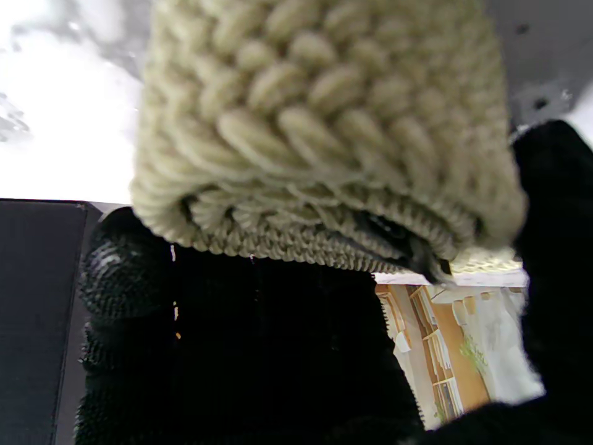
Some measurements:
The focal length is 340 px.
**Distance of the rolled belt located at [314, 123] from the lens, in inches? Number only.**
1.7

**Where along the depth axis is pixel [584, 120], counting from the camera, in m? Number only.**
0.088

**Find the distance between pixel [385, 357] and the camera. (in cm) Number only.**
10.8

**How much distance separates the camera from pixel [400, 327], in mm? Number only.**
851

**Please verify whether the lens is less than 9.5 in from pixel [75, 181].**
Yep.

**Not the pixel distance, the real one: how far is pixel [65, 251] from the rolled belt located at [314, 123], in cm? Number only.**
14.3

